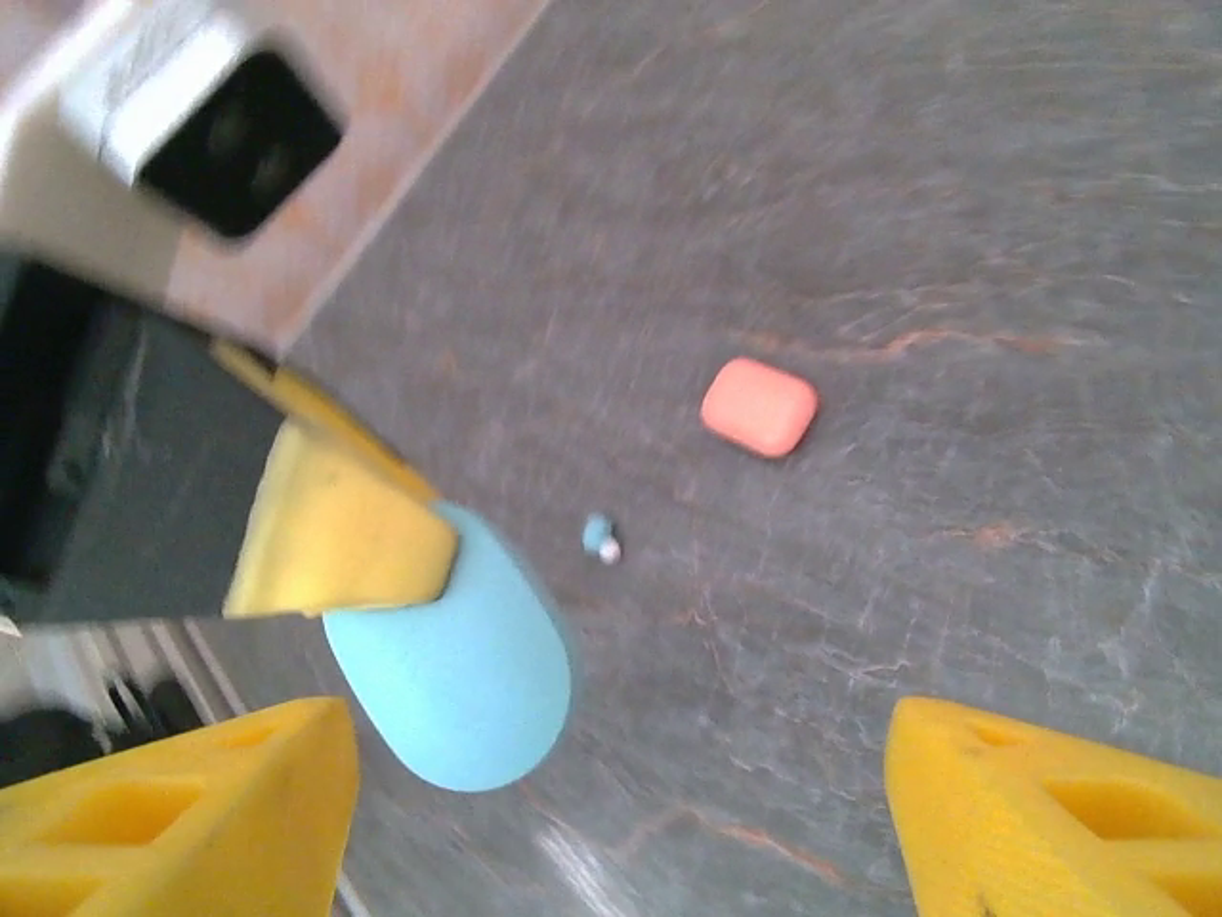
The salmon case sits 399 millimeters from the camera.
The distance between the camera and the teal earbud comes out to 422 millimeters.
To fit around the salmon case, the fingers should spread 59 millimeters.
